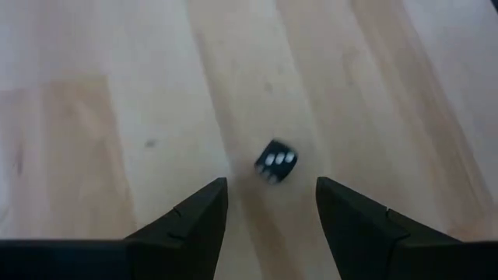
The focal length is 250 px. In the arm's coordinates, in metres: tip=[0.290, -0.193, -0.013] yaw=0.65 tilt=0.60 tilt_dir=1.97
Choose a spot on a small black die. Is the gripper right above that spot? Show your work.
Small black die: at (277, 162)
Going straight down, the gripper lands at: (273, 186)
Offset right in the image ≈ 0.000 m
Offset up in the image ≈ 0.010 m
Image right, in the arm's axes = (cos(yaw), sin(yaw)) = (cos(0.65), sin(0.65)) = (0.796, 0.605)
Image up, in the arm's axes = (-sin(yaw), cos(yaw)) = (-0.605, 0.796)
Move = offset right × image right + offset up × image up = 0.000 × (0.796, 0.605) + 0.010 × (-0.605, 0.796) = (-0.006, 0.008) m
Target = tip + move = (0.290, -0.193) + (-0.006, 0.008) = (0.284, -0.185) m
Distance to move = √((-0.006)² + 0.008²) = 0.010 m
Lined up (within 0.02 m)? 0.010 < 0.02, so yes
